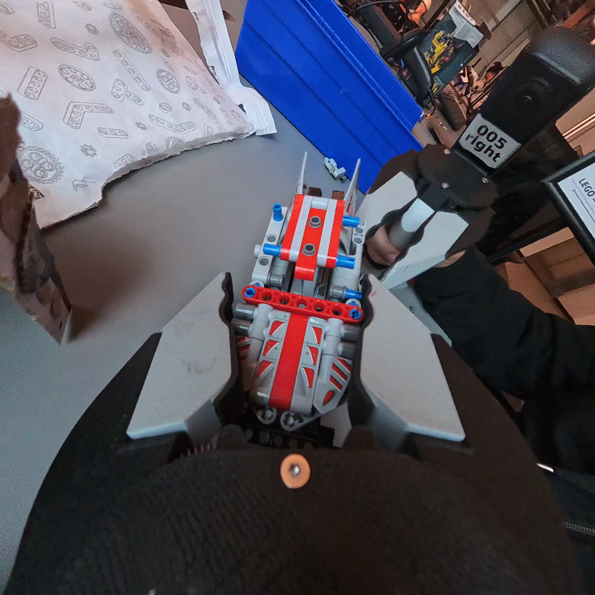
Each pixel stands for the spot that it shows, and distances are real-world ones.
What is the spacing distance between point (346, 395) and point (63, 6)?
319mm

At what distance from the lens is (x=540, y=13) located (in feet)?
14.65

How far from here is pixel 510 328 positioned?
33.2cm

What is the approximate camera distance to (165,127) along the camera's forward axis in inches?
8.09

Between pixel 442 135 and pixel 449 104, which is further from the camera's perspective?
pixel 449 104

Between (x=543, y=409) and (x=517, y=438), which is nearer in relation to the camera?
(x=517, y=438)

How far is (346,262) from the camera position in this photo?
0.393ft

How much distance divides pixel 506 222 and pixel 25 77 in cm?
130.3

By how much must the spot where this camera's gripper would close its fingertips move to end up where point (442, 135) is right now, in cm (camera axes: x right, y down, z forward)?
(36.3, -39.1, 47.4)

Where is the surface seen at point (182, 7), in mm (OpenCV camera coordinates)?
(-149, -376, 324)

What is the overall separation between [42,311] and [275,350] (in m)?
0.09

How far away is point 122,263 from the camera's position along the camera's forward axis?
15.6 cm

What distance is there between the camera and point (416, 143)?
326 millimetres

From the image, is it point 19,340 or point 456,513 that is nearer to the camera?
point 456,513

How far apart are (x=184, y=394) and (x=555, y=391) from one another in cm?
47.1

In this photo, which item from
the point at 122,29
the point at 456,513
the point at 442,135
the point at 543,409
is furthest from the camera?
the point at 442,135

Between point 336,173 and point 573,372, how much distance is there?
403 millimetres

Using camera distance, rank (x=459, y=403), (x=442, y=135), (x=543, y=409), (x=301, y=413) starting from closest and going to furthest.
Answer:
1. (x=459, y=403)
2. (x=301, y=413)
3. (x=543, y=409)
4. (x=442, y=135)

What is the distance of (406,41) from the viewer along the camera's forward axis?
0.62 metres

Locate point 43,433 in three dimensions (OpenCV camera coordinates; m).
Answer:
(-0.111, 0.059, 0.109)

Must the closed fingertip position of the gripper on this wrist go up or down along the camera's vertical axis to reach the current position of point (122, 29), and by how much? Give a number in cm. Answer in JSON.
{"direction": "up", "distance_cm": 20.1}

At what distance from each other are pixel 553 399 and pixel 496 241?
3.023 ft

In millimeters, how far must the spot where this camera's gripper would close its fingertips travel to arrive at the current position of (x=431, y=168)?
153

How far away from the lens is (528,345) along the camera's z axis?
32.9 centimetres

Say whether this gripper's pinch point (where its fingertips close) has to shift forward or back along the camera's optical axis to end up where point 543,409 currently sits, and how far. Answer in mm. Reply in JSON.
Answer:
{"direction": "forward", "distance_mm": 178}

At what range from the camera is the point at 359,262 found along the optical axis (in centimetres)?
13.7

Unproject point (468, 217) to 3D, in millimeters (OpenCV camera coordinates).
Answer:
(135, -63, 198)
